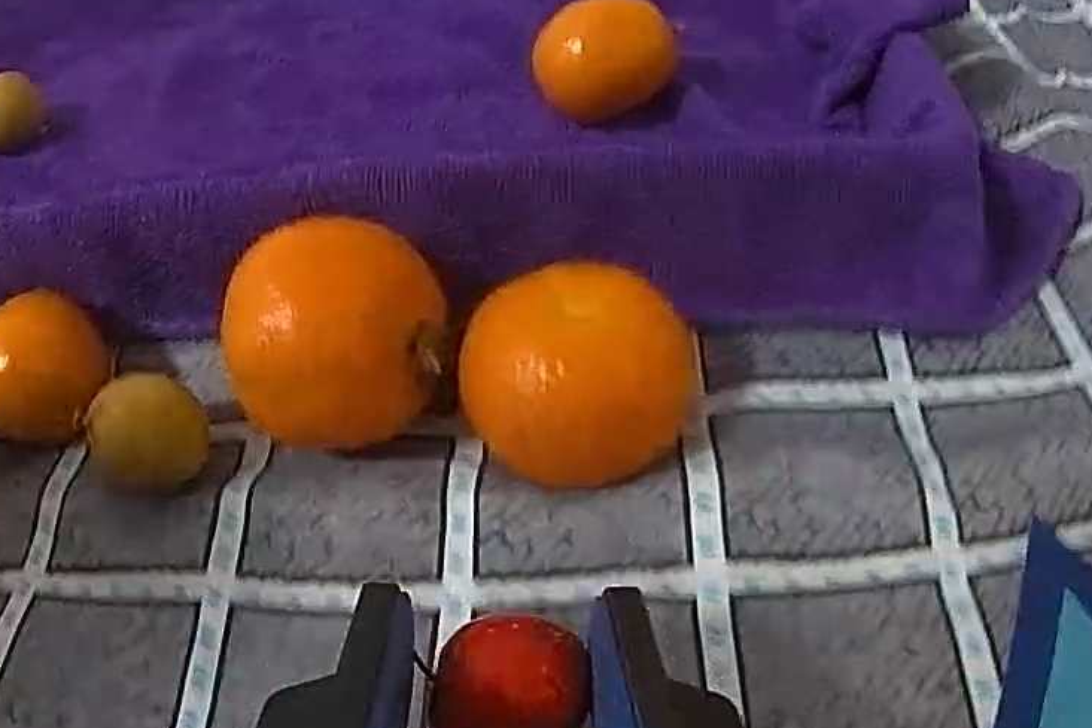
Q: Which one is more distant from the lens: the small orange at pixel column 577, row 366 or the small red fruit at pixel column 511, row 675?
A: The small orange.
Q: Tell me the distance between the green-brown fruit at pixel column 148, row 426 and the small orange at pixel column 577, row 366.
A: 80 mm.
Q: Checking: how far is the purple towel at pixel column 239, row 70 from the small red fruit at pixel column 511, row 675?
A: 232 mm.
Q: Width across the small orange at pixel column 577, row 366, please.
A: 40 mm.
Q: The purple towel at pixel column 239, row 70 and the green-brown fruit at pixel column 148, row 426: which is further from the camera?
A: The purple towel.
